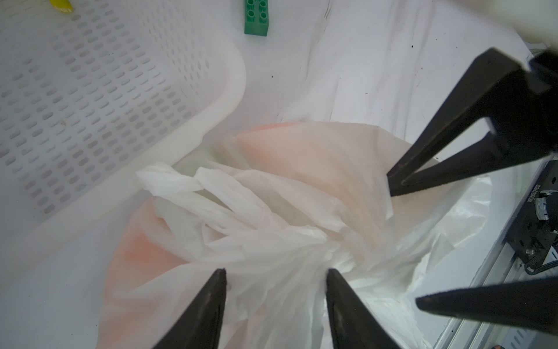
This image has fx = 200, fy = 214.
Input: Would the lens need a longer focus distance for the green brick at (256,18) than for the knot?
Output: yes
Input: If the gripper traveled in a straight line from the camera to each object, which trip would be shorter, the knot or the green brick at (256,18)?
Output: the knot
Input: Ranking the objects by how close they appear to the image's bottom edge, closest first, does the green brick at (256,18) rank above the knot?
Output: no
